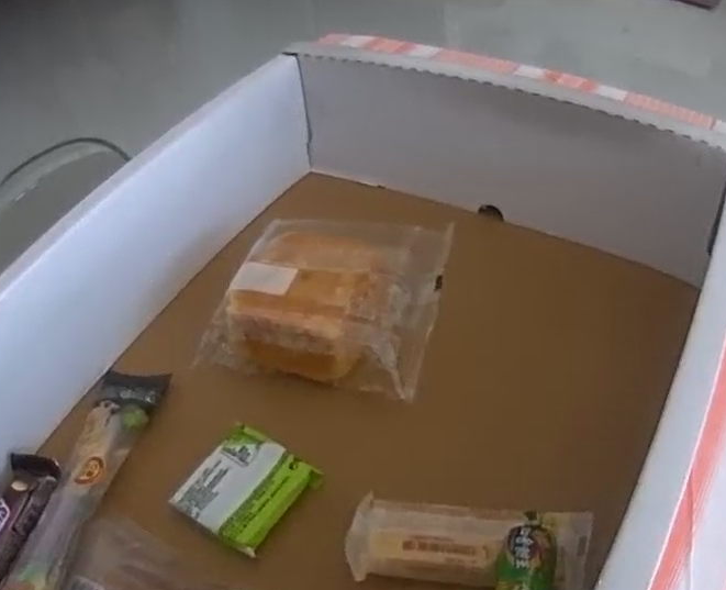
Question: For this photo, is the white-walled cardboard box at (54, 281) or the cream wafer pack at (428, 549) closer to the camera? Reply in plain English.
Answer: When the white-walled cardboard box at (54, 281) and the cream wafer pack at (428, 549) are compared by distance to the camera, the closer is the cream wafer pack.

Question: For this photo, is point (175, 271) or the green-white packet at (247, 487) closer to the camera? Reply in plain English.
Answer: When point (175, 271) and the green-white packet at (247, 487) are compared by distance to the camera, the closer is the green-white packet at (247, 487).

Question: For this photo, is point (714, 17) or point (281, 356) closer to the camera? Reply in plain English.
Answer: When point (714, 17) and point (281, 356) are compared by distance to the camera, the closer is point (281, 356).

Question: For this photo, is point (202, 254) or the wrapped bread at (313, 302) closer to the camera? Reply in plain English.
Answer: When point (202, 254) and the wrapped bread at (313, 302) are compared by distance to the camera, the closer is the wrapped bread at (313, 302).

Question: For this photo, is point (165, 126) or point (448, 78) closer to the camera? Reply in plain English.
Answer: When point (165, 126) and point (448, 78) are compared by distance to the camera, the closer is point (448, 78).

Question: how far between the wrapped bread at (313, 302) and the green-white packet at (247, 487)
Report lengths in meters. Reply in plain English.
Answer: Straight-line distance, the wrapped bread at (313, 302) to the green-white packet at (247, 487): 0.092 meters.

